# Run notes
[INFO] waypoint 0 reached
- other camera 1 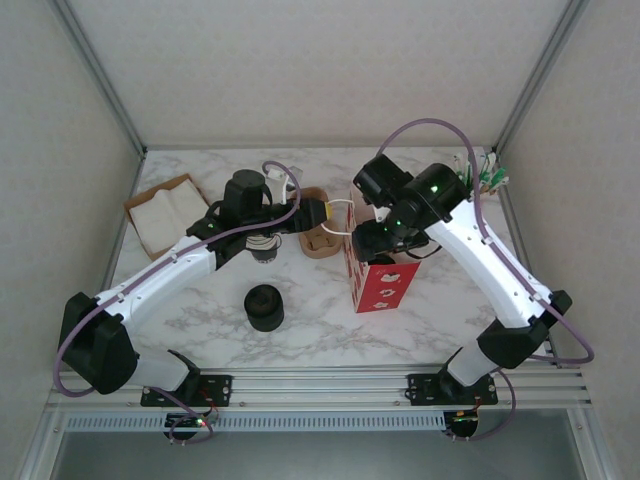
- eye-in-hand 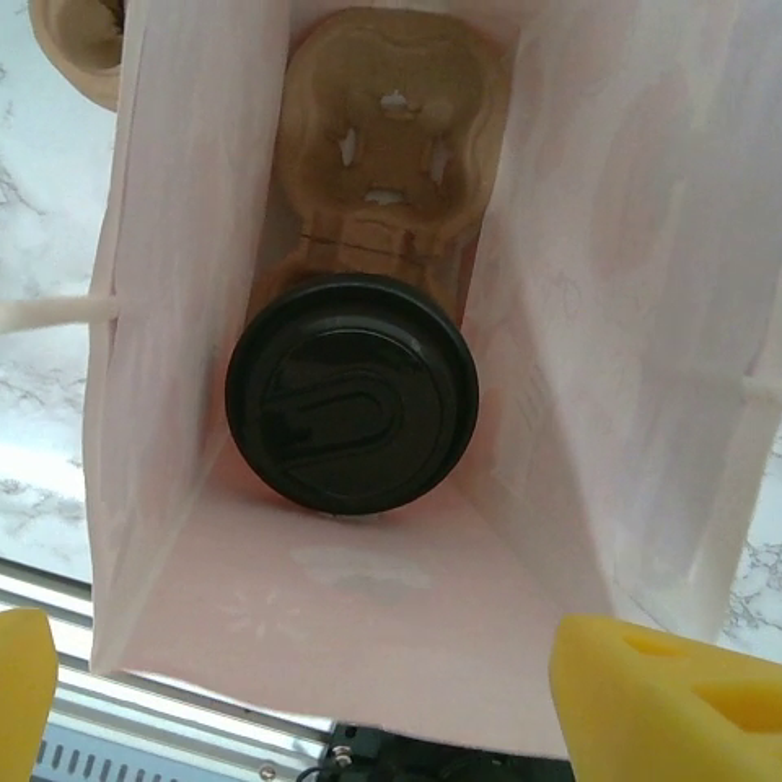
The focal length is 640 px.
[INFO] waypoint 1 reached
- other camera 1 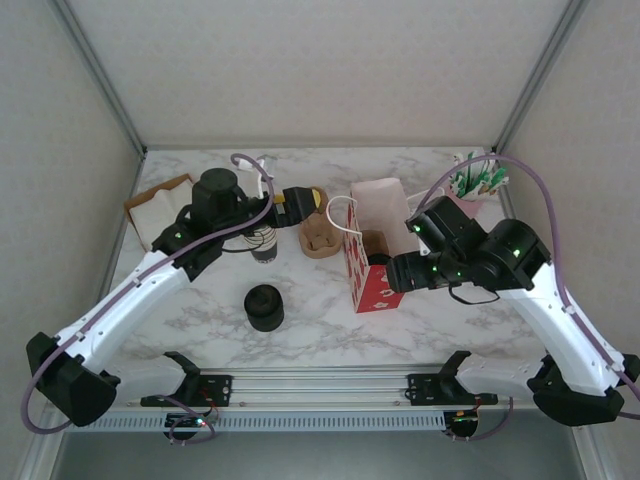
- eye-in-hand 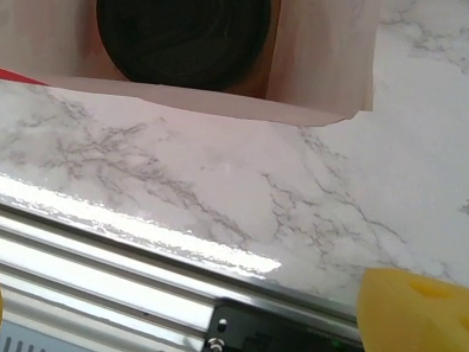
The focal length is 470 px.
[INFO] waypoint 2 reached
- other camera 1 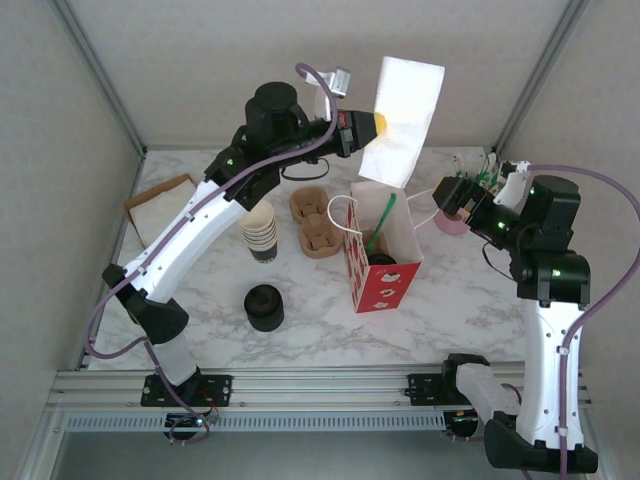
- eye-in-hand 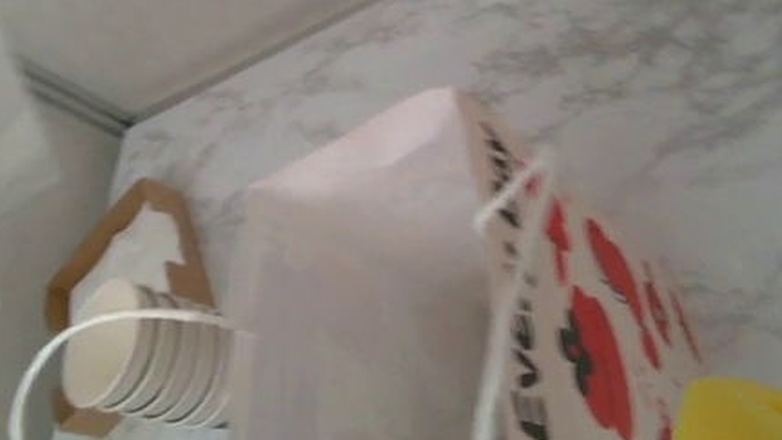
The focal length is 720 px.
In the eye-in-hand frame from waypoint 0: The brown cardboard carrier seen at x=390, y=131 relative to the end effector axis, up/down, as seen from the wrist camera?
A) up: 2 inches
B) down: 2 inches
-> A
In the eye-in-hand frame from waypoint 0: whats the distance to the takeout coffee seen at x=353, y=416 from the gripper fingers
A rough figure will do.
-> 5 inches.
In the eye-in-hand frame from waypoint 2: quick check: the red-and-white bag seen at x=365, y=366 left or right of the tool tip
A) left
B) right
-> B
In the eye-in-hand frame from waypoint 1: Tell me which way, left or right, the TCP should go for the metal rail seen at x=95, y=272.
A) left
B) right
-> A
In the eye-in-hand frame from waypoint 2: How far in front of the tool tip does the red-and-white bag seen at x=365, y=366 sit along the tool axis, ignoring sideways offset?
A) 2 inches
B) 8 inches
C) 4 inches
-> B
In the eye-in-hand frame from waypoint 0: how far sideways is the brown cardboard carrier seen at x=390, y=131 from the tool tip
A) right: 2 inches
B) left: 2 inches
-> A
